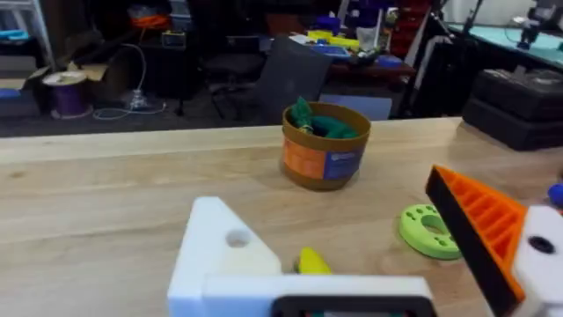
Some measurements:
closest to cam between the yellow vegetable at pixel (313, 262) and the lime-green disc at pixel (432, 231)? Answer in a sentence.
Checking the yellow vegetable at pixel (313, 262) against the lime-green disc at pixel (432, 231), the one with less depth is the yellow vegetable.
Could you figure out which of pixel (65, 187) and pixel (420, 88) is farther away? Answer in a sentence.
When pixel (65, 187) and pixel (420, 88) are compared by camera distance, the farther is pixel (420, 88).
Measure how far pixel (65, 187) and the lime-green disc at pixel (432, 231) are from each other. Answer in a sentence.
In the real scene, pixel (65, 187) and the lime-green disc at pixel (432, 231) are separated by 526 millimetres, point to point.
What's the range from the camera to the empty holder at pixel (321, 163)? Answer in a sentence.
The estimated depth of the empty holder at pixel (321, 163) from the camera is 468 millimetres.
